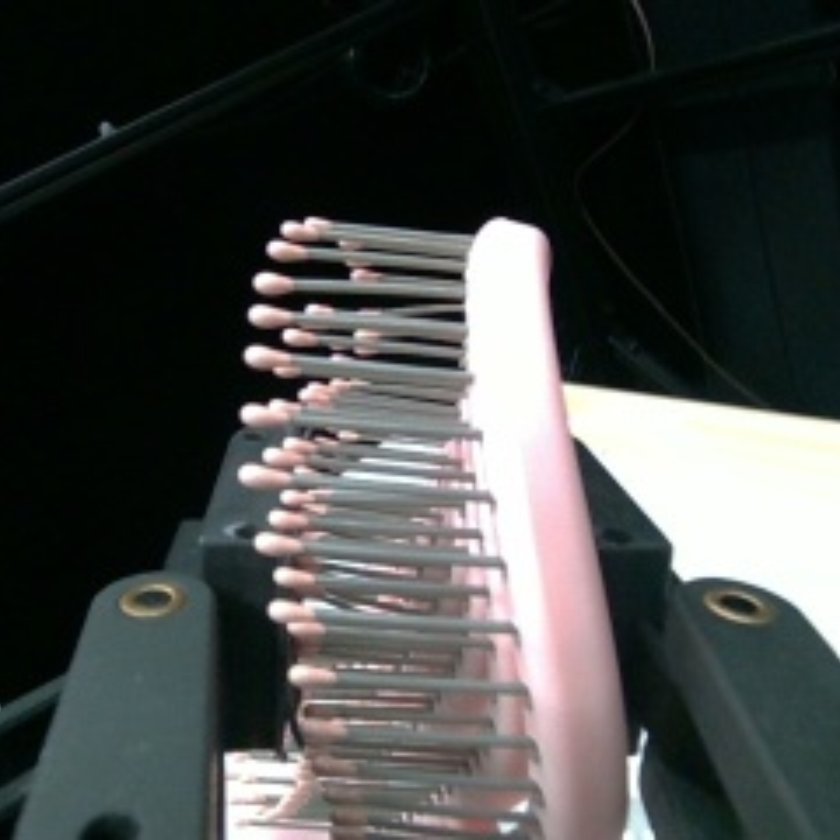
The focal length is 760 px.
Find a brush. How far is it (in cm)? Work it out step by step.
Location: (442, 614)
Opposite edges: (271, 528), (589, 528)
Apparent span = 589 - 271 = 318 px
Real span ≈ 3.1 cm
Distance from the camera = focal length · real span / apparent span = 760 · 3.1 / 318 = 7.4 cm
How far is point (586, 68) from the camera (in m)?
1.181
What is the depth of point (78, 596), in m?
1.106
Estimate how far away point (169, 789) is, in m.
0.050
